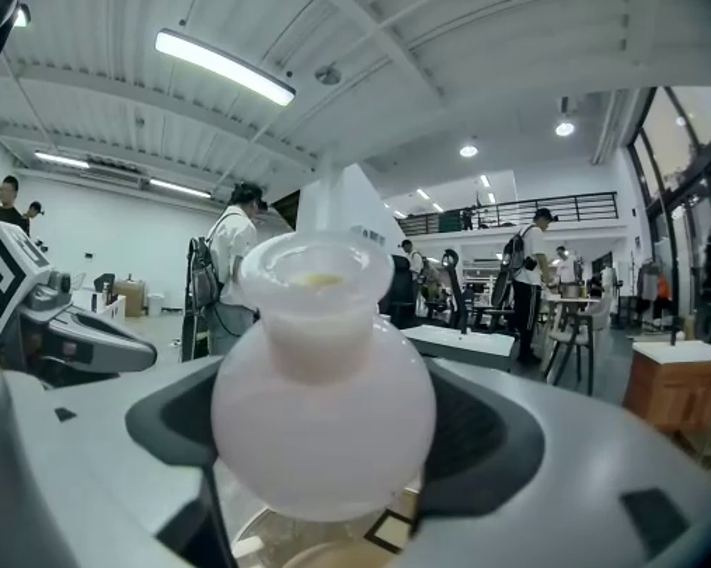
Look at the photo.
[request] I'm wondering how far the spot at [168, 215] is from the spot at [499, 143]. (in m)
[reply] 9.03
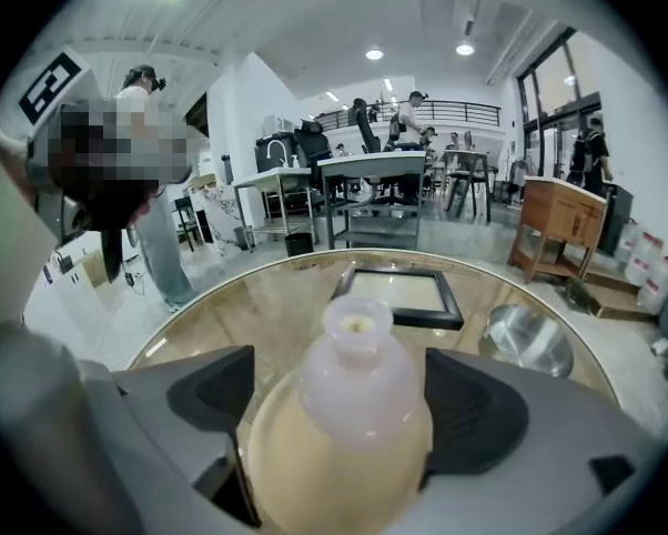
[request] I'm wondering how far the spot at [304, 161] is from the spot at [246, 169]. (in m)
[reply] 0.72
